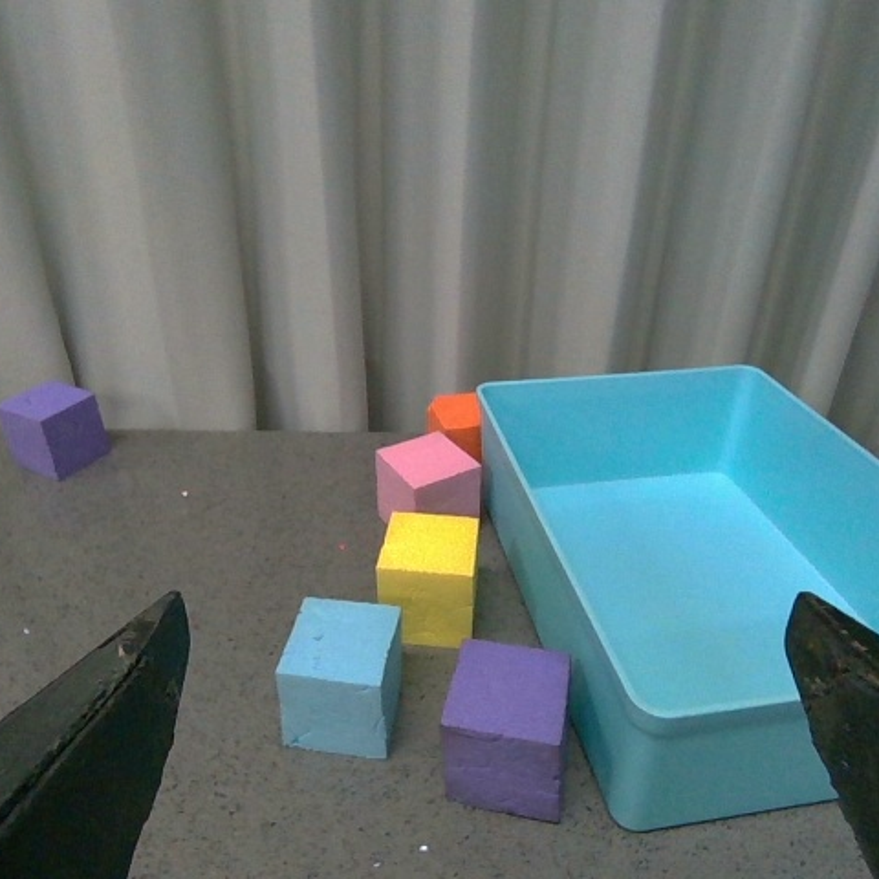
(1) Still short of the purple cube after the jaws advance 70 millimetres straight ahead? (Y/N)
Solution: Y
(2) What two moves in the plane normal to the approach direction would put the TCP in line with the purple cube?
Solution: right 35 millimetres, down 214 millimetres
